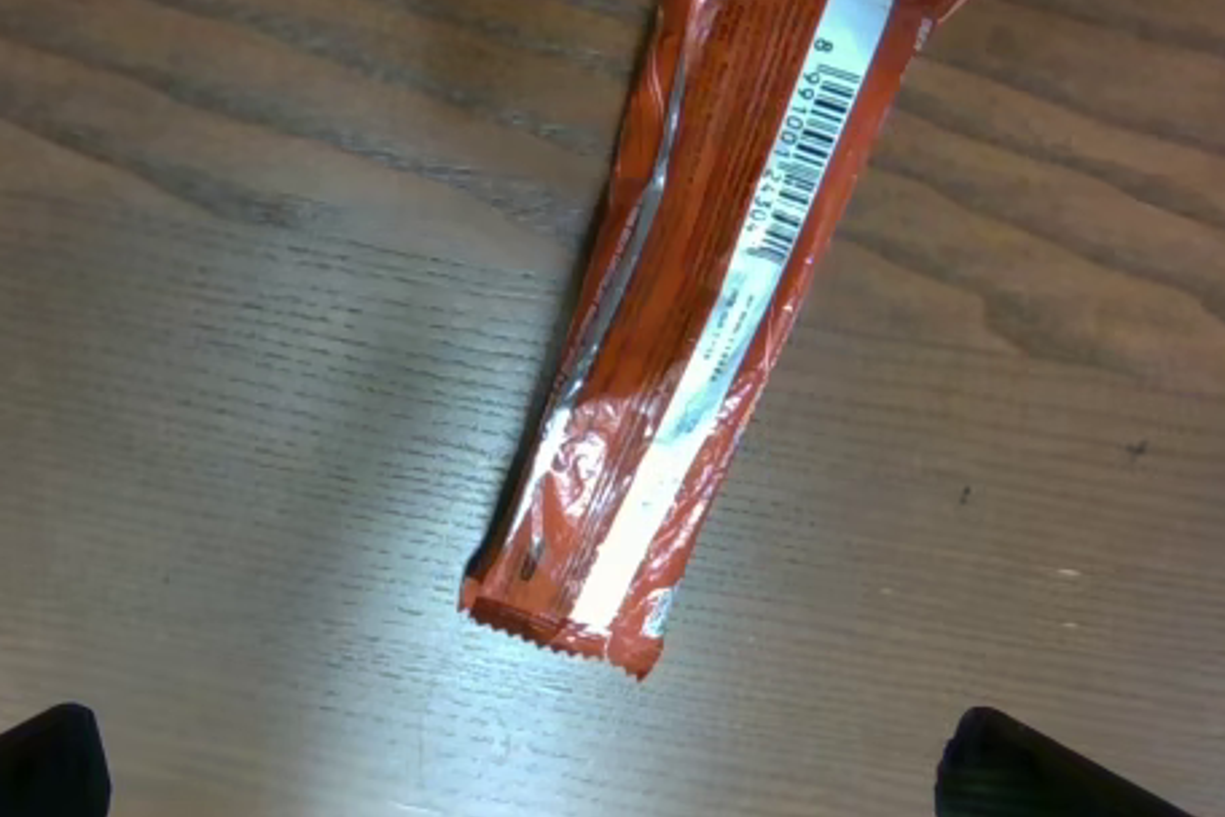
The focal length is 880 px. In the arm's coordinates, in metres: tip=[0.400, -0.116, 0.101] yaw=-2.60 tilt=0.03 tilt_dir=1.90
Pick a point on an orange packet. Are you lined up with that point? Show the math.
Orange packet: at (785, 41)
Spot straight below the gripper: (519, 363)
Offset right in the image ≈ 0.041 m
Offset up in the image ≈ 0.068 m
Image right, in the arm's axes = (cos(yaw), sin(yaw)) = (cos(-2.60), sin(-2.60)) = (-0.857, -0.516)
Image up, in the arm's axes = (-sin(yaw), cos(yaw)) = (0.516, -0.857)
Move = offset right * image right + offset up * image up = 0.041 * (-0.857, -0.516) + 0.068 * (0.516, -0.857) = (0.000, -0.079) m
New position = tip + move = (0.400, -0.116) + (0.000, -0.079) = (0.400, -0.195) m
Distance to move = sqrt(0.000^2 + (-0.079)^2) = 0.079 m
Lined up (within 0.02 m)? 0.079 >= 0.02, so no
